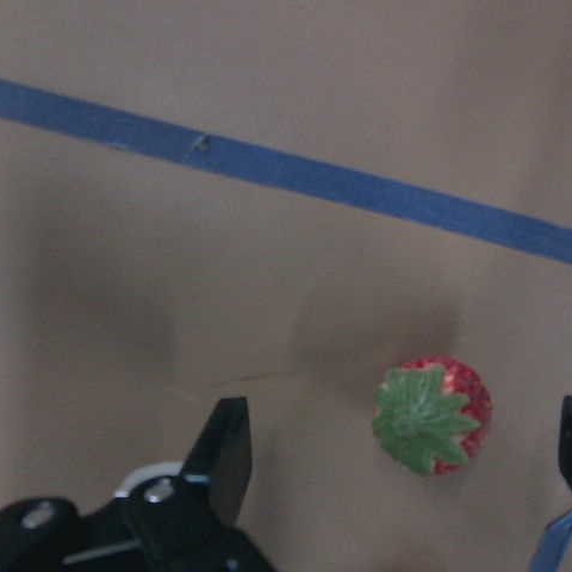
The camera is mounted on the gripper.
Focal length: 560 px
What is the current distance between the fingertips and the strawberry at (x=431, y=423)? No need to be exact. 2 cm
